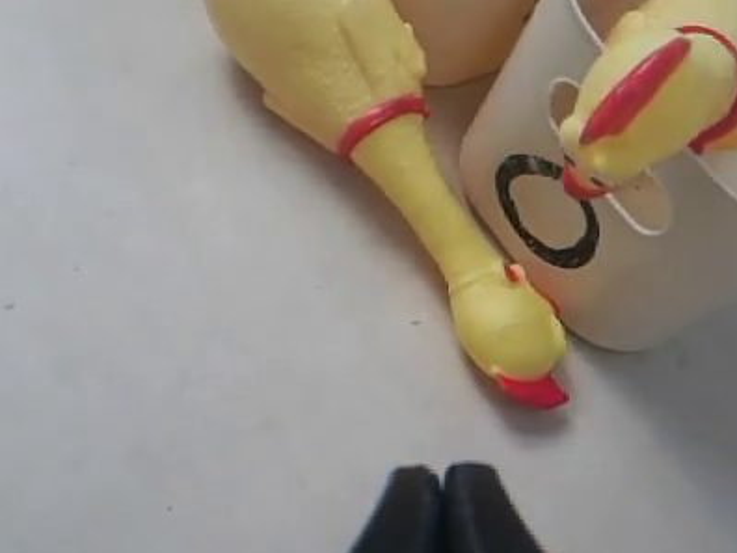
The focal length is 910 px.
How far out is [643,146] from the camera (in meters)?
0.268

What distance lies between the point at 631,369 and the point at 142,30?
306 mm

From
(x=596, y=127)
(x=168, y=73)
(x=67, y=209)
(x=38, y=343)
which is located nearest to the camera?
(x=596, y=127)

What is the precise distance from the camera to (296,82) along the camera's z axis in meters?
0.437

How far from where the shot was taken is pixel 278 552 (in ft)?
1.224

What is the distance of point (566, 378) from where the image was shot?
1.506ft

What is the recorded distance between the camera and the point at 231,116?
1.540 feet

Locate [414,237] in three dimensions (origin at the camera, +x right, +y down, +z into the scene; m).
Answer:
(0.023, -0.020, 0.470)

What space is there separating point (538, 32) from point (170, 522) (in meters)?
0.259

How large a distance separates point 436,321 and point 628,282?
0.311ft

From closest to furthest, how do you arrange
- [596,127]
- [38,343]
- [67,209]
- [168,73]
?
[596,127] < [38,343] < [67,209] < [168,73]

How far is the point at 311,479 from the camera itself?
0.392 metres

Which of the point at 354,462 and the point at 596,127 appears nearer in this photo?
the point at 596,127

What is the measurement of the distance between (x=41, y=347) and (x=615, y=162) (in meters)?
0.243

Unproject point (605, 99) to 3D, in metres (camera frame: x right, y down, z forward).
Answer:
(0.065, -0.049, 0.248)

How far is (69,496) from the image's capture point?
359 millimetres

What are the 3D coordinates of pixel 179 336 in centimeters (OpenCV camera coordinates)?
(-8.1, 2.6, 40.4)

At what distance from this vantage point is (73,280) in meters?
0.401

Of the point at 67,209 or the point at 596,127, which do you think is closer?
the point at 596,127

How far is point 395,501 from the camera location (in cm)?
10.4

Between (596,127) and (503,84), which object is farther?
(503,84)

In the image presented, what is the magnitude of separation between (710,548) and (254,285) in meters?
0.255

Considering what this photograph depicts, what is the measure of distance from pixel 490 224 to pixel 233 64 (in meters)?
0.157
